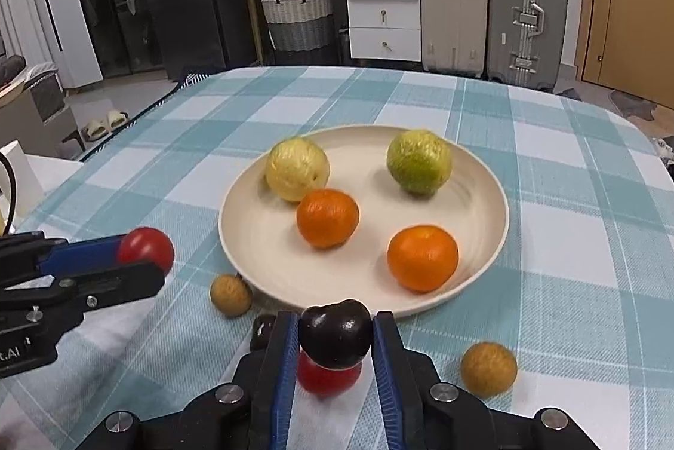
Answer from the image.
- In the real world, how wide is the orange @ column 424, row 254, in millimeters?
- around 40 mm
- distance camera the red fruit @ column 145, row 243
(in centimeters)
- around 16.4 cm
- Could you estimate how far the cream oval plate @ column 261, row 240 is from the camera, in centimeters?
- around 25.6 cm
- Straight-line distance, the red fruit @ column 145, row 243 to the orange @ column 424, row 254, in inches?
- around 5.8 in
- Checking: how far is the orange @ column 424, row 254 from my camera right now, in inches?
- around 7.7 in
